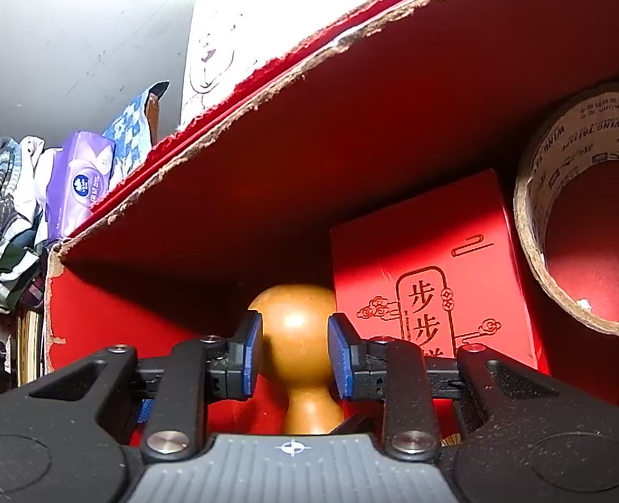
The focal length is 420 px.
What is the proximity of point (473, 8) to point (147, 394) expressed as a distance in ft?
0.389

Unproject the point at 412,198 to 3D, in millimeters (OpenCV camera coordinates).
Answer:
(42, -21, 164)

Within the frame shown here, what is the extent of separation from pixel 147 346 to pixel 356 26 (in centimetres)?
20.6

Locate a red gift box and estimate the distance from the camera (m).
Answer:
(438, 280), 0.151 m

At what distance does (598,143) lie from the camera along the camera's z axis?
0.138 m

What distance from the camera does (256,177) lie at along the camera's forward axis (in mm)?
144

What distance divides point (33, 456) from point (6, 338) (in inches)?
37.76

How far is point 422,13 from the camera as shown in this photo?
82 millimetres

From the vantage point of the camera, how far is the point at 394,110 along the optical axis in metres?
0.117

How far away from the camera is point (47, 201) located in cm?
47.4

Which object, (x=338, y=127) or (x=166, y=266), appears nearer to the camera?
(x=338, y=127)

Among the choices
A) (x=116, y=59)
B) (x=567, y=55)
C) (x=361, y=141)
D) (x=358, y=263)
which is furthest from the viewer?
(x=116, y=59)

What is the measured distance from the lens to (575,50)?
0.306ft

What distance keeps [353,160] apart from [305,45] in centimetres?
5.0

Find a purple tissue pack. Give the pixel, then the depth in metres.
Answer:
(81, 184), 0.470 metres

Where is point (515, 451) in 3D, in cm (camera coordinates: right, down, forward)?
(3.1, 3.1, 5.2)

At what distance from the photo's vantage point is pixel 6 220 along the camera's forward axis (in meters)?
0.492

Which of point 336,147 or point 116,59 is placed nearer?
point 336,147

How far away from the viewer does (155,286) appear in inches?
9.49
